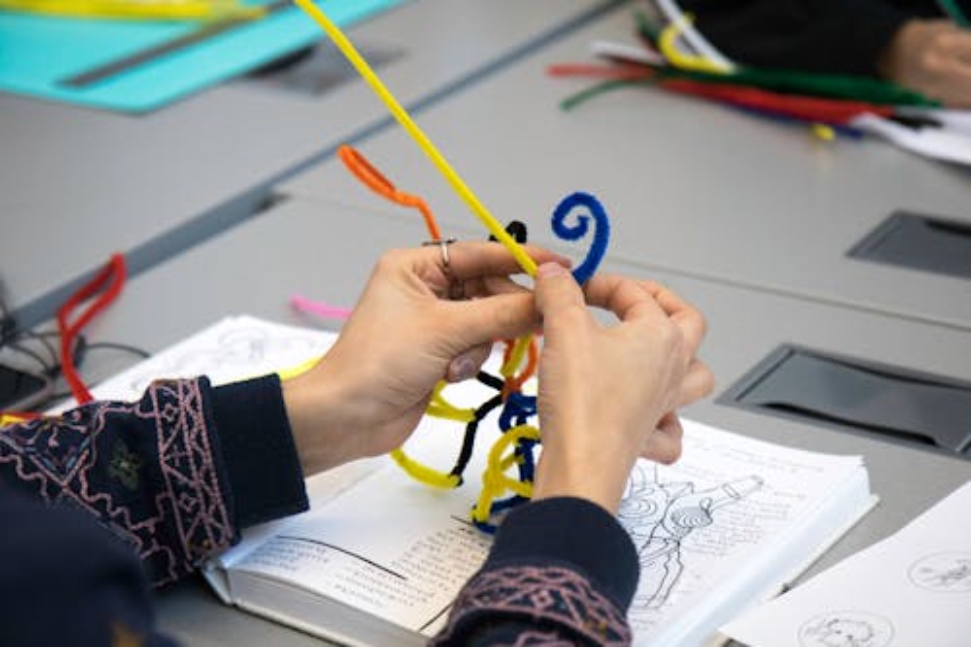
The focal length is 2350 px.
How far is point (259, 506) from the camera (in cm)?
135.5
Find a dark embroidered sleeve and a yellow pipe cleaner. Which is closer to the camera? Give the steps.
Dark embroidered sleeve: pixel (550, 581), depth ≈ 117.2 cm
Yellow pipe cleaner: pixel (682, 57), depth ≈ 214.7 cm
Comparison: 117.2 < 214.7
Answer: dark embroidered sleeve
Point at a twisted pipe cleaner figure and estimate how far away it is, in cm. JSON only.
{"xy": [509, 368], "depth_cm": 137.3}
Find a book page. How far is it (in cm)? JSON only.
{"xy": [385, 541], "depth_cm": 135.4}
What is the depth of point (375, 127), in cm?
206.3
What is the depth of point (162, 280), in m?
1.762
